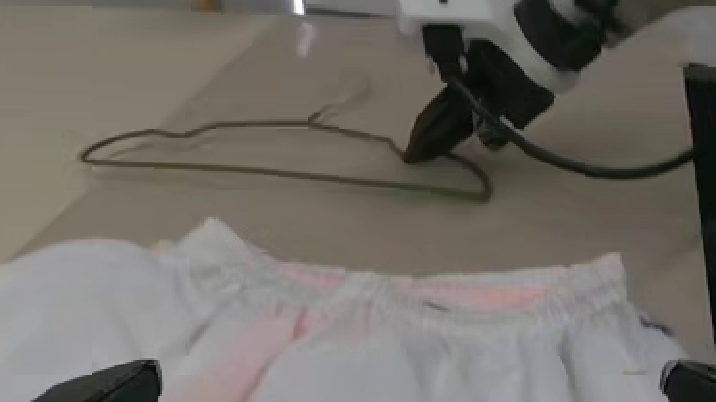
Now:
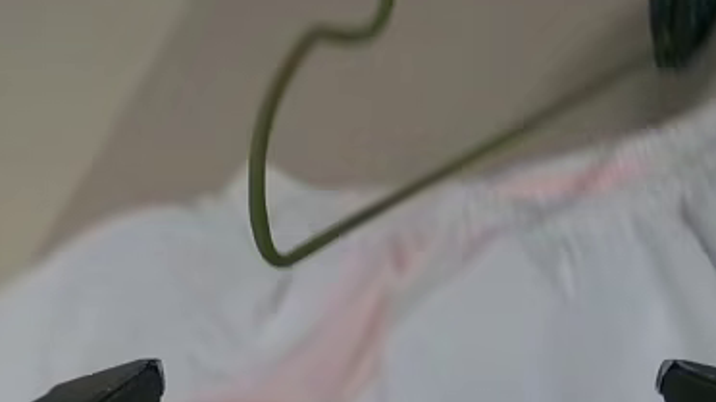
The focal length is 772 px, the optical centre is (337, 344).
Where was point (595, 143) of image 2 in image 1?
[514, 266]
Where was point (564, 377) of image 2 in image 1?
out of view
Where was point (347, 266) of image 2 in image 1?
[258, 327]
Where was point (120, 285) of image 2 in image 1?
[63, 301]
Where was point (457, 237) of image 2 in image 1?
[359, 322]
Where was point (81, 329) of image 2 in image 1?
[17, 332]
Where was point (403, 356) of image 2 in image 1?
out of view
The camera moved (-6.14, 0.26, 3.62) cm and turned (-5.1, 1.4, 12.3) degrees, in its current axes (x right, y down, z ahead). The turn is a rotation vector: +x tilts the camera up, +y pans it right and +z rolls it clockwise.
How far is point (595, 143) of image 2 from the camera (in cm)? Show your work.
Same point in image 1: (514, 266)
Lens distortion: small
Corrected for the turn = (514, 266) rotated by (5.1, -1.4, -12.3) degrees = (469, 162)
Parallax in x = 469 − 595 = -126 px
Pixels from centre = 469 − 337 = 132 px
Depth = (focal length × move right − pixels from centre × move ahead) ÷ parallax = (772 × (-6.14) − 132 × 3.62) ÷ (-126) = (-4740.08 − 477.84) ÷ (-126) = -5217.92 ÷ (-126) = 41.4 cm
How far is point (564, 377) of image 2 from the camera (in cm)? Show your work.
Same point in image 1: out of view, so can't triangulate
Depth ≈ 28.8 cm
